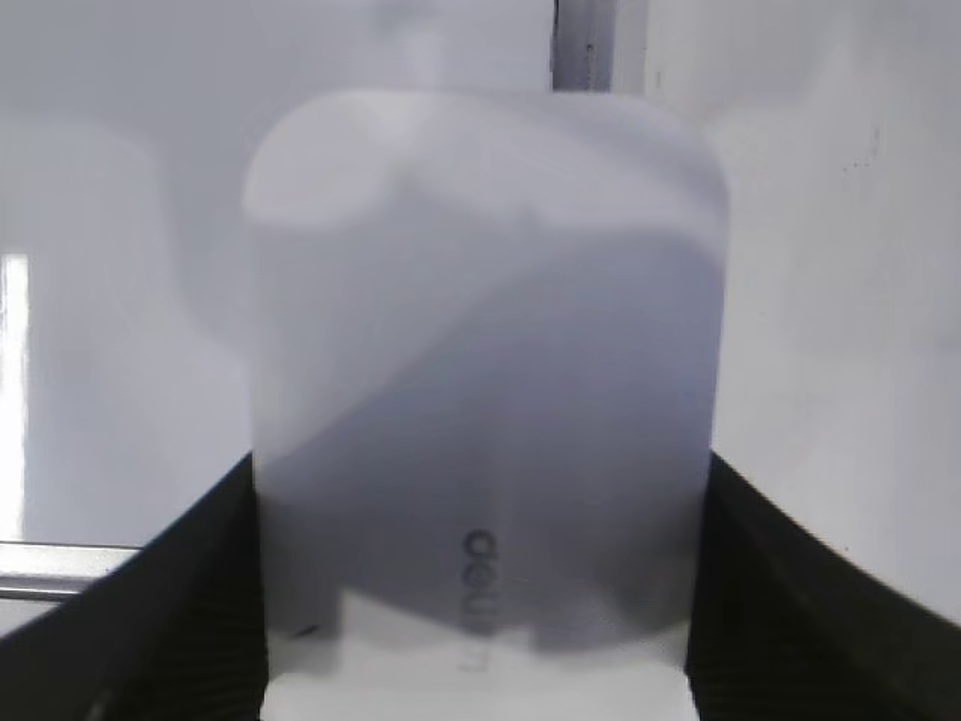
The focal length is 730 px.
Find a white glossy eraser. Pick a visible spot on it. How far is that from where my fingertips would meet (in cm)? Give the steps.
Where the fingertips would meet: at (476, 487), depth ~ 12.1 cm
White glossy eraser: at (481, 376), depth ~ 10.7 cm
Forward = object depth - fingertip depth = 10.7 - 12.1 = -1.4 cm
Right of the fingertips ~ 0.1 cm
Down from the fingertips ~ -1.9 cm
Straight-line distance = sqrt(forward**2 + right**2 + down**2) = sqrt((-1.4)**2 + 0.1**2 + (-1.9)**2) = 2.4 cm
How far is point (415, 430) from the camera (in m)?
0.108
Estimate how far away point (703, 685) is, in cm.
10.0
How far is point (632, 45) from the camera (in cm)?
23.8
